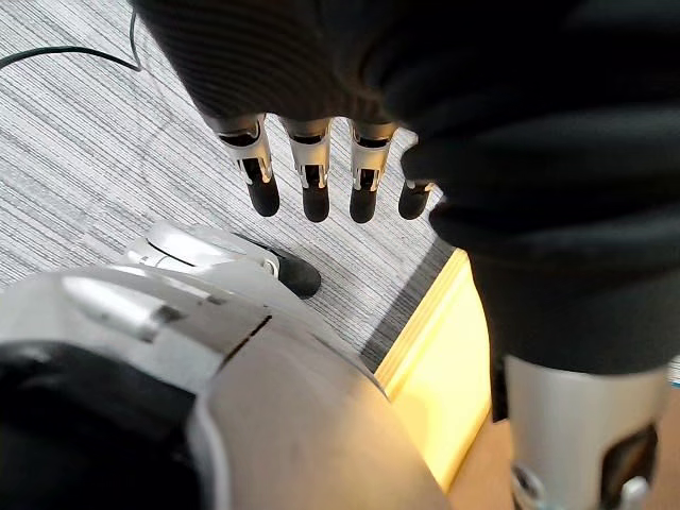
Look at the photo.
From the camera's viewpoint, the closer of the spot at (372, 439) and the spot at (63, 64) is the spot at (372, 439).
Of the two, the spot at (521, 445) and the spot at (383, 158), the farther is the spot at (383, 158).
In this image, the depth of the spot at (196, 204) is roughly 53.4 cm.
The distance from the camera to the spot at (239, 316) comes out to 10.6 cm.
